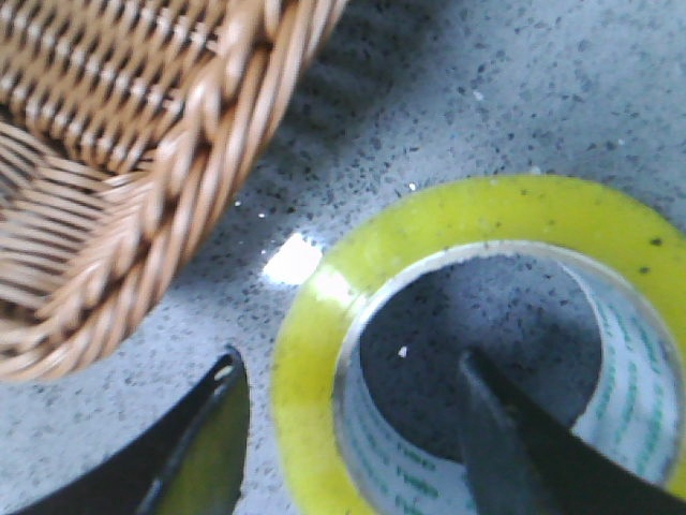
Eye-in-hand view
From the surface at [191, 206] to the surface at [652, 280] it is 100 mm.
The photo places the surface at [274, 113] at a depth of 107 mm.
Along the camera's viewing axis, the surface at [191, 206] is 108 mm out.
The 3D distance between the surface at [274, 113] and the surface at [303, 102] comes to 65 mm.
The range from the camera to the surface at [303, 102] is 169 mm.
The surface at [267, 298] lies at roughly 177 mm from the camera.
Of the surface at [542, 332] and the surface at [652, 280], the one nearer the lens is the surface at [652, 280].
